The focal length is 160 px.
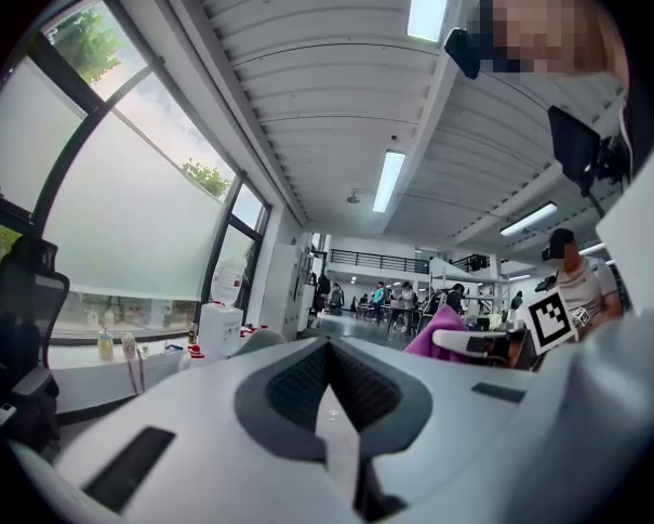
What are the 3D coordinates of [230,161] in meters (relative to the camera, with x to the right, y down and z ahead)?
(-1.258, -1.297, 1.752)

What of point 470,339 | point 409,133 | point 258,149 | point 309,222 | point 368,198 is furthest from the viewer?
point 309,222

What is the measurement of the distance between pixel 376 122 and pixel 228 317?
7.877 feet

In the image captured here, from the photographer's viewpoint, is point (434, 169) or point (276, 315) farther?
point (276, 315)

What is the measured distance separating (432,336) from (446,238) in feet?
14.388

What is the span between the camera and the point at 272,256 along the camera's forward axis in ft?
8.776

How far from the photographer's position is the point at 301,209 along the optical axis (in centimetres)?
351.1

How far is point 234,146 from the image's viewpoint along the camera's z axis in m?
1.549

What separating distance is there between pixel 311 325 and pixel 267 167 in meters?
3.366

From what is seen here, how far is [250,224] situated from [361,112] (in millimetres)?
2260

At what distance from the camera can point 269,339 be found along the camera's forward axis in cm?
117.3

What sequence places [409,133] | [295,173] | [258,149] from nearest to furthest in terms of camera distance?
[409,133] < [258,149] < [295,173]

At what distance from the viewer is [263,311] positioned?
2.480 m

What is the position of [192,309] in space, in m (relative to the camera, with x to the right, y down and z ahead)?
(-1.636, 0.579, 1.641)

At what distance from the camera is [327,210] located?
3.468m

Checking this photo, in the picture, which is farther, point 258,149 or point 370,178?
point 370,178

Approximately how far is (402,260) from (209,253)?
4.541m

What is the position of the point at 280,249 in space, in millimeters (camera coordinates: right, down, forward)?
(-781, -208, 2684)

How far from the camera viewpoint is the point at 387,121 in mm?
1320

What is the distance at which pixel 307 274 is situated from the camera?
11.187ft

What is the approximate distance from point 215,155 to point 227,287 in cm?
155.5

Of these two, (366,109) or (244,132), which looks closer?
(366,109)

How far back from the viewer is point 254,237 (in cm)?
259.3
